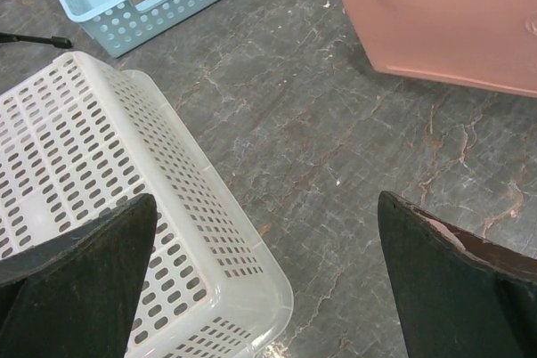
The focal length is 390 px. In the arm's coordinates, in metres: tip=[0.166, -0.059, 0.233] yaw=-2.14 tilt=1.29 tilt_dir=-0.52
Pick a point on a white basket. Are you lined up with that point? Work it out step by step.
White basket: at (78, 142)
Going straight down, the gripper lands at: (306, 268)
Gap right in the image ≈ -0.178 m
Gap up in the image ≈ 0.093 m
Image right, in the arm's axes = (cos(yaw), sin(yaw)) = (cos(-2.14), sin(-2.14)) = (-0.539, -0.842)
Image up, in the arm's axes = (-sin(yaw), cos(yaw)) = (0.842, -0.539)
Move = gap right * image right + gap up * image up = -0.178 * (-0.539, -0.842) + 0.093 * (0.842, -0.539) = (0.174, 0.100) m
Goal = tip + move = (0.166, -0.059) + (0.174, 0.100) = (0.340, 0.041) m
Distance to move = sqrt(0.174^2 + 0.100^2) = 0.201 m
Lined up (within 0.02 m)? 0.201 >= 0.02, so no
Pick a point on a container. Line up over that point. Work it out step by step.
Container: at (495, 14)
Going straight down, the gripper lands at: (306, 268)
Gap right in the image ≈ 0.148 m
Gap up in the image ≈ 0.152 m
Image right, in the arm's axes = (cos(yaw), sin(yaw)) = (cos(-2.14), sin(-2.14)) = (-0.539, -0.842)
Image up, in the arm's axes = (-sin(yaw), cos(yaw)) = (0.842, -0.539)
Move = gap right * image right + gap up * image up = 0.148 * (-0.539, -0.842) + 0.152 * (0.842, -0.539) = (0.048, -0.207) m
Goal = tip + move = (0.166, -0.059) + (0.048, -0.207) = (0.214, -0.266) m
Distance to move = sqrt(0.048^2 + (-0.207)^2) = 0.212 m
Already lined up (within 0.02 m)? 0.212 >= 0.02, so no
